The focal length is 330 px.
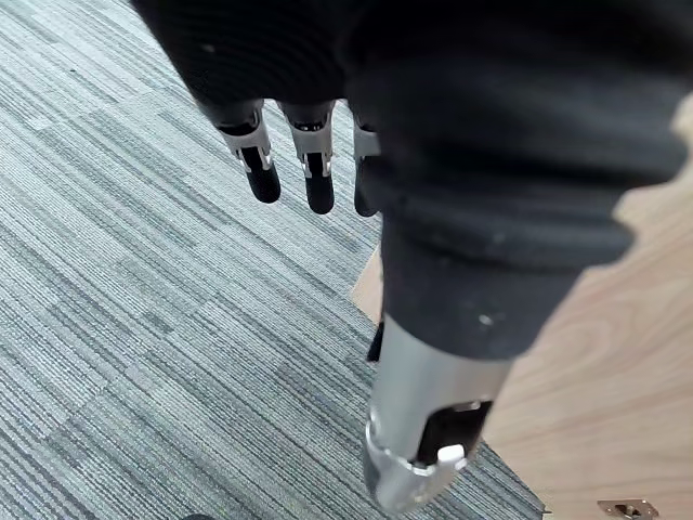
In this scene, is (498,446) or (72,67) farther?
(72,67)

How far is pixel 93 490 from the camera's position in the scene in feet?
1.164

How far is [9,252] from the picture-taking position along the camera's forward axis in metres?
0.458

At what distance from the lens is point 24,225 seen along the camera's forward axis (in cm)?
48.7

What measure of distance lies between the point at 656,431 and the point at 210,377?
1.637ft

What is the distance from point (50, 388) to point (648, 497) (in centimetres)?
67.5

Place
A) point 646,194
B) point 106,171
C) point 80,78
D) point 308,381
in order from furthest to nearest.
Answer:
1. point 80,78
2. point 106,171
3. point 308,381
4. point 646,194

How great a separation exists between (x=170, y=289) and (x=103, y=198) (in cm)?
21.6

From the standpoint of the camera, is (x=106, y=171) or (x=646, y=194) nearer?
(x=646, y=194)

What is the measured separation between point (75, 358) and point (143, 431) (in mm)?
132

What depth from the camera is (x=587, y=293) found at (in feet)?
0.902

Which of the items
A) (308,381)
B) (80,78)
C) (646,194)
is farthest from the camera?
(80,78)

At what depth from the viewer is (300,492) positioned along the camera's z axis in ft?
1.363

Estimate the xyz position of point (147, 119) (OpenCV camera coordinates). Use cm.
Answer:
(-44.8, -32.1, 70.8)

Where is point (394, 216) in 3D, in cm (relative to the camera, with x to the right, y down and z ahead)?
(0.6, -0.8, 5.0)

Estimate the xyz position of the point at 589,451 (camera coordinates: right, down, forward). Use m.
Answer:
(0.250, 0.195, 0.350)

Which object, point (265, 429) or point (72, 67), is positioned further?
point (72, 67)

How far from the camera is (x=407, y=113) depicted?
47 mm

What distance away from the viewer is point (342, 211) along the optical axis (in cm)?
73.1

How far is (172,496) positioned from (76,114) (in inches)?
28.48

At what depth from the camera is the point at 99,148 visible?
0.621 metres

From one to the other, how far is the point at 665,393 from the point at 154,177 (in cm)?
78.3

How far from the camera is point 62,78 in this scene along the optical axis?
0.698 meters
